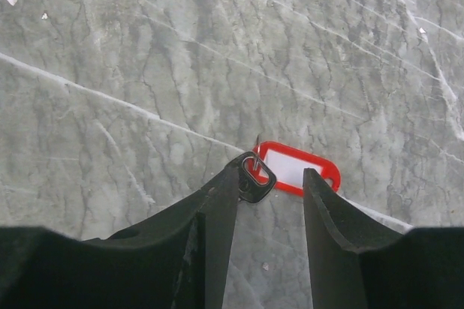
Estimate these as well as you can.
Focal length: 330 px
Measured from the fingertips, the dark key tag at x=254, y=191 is 1.9cm away.
